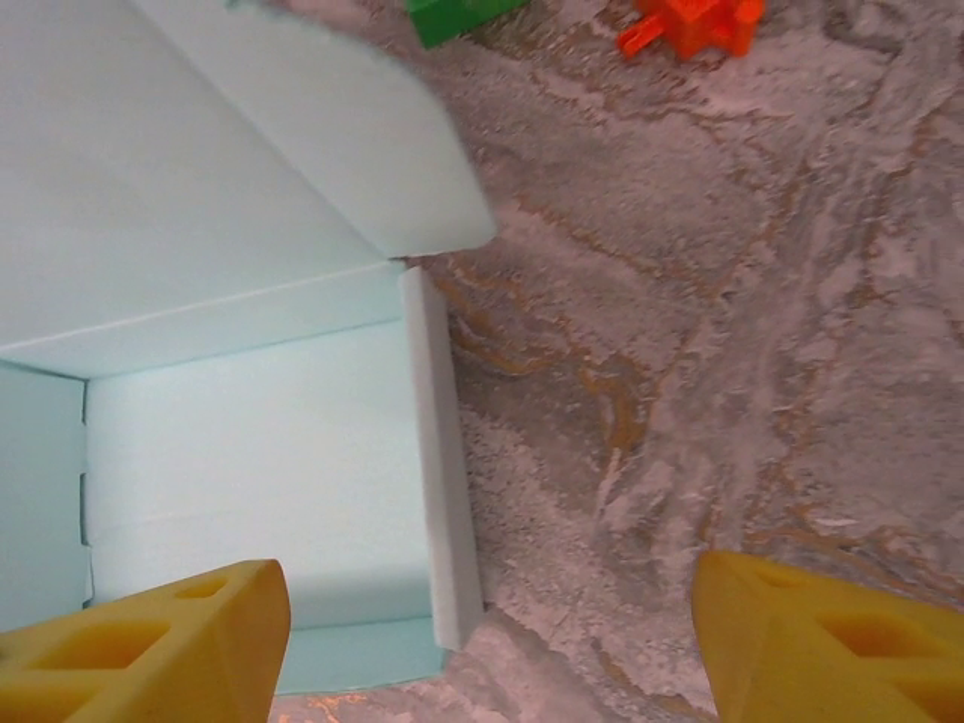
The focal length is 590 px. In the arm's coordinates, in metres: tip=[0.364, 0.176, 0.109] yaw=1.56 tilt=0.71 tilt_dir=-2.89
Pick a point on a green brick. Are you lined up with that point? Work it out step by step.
Green brick: at (440, 21)
Where the gripper would land if it went straight down: (555, 545)
Error right in the image: about -0.031 m
Error up in the image: about 0.184 m
Image right, in the arm's axes = (cos(yaw), sin(yaw)) = (cos(1.56), sin(1.56)) = (0.011, 1.000)
Image up, in the arm's axes = (-sin(yaw), cos(yaw)) = (-1.000, 0.011)
Move = error right * image right + error up * image up = -0.031 * (0.011, 1.000) + 0.184 * (-1.000, 0.011) = (-0.184, -0.029) m
Target = tip + move = (0.364, 0.176) + (-0.184, -0.029) = (0.180, 0.147) m
Distance to move = sqrt((-0.184)^2 + (-0.029)^2) = 0.186 m
Lined up (within 0.02 m)? 0.186 >= 0.02, so no
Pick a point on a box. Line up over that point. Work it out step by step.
Box: at (229, 383)
Where the gripper would land if it went straight down: (555, 545)
Error right in the image: about -0.115 m
Error up in the image: about 0.057 m
Image right, in the arm's axes = (cos(yaw), sin(yaw)) = (cos(1.56), sin(1.56)) = (0.011, 1.000)
Image up, in the arm's axes = (-sin(yaw), cos(yaw)) = (-1.000, 0.011)
Move = error right * image right + error up * image up = -0.115 * (0.011, 1.000) + 0.057 * (-1.000, 0.011) = (-0.058, -0.114) m
Target = tip + move = (0.364, 0.176) + (-0.058, -0.114) = (0.306, 0.062) m
Distance to move = sqrt((-0.058)^2 + (-0.114)^2) = 0.128 m
Lined up before moving (within 0.02 m)? 0.128 >= 0.02, so no
